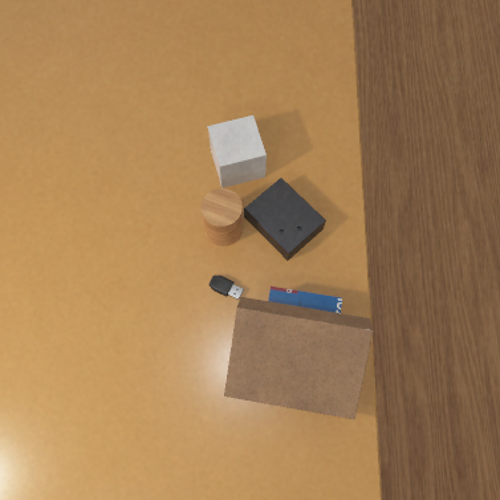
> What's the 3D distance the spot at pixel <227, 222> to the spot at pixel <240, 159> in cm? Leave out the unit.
7
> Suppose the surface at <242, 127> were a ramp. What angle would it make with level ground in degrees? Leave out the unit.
0
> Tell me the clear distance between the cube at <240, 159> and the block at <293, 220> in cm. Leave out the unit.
2
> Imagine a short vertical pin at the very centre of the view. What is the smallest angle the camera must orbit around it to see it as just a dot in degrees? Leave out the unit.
20
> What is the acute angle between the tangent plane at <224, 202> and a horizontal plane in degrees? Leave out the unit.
0
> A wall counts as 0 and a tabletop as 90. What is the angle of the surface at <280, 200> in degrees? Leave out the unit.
90
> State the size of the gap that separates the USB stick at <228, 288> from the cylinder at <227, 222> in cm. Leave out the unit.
3
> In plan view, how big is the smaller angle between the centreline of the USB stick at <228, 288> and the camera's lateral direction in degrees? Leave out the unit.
27
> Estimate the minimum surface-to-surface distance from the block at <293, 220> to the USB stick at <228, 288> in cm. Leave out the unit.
6
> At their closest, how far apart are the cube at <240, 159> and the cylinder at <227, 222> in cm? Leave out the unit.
3
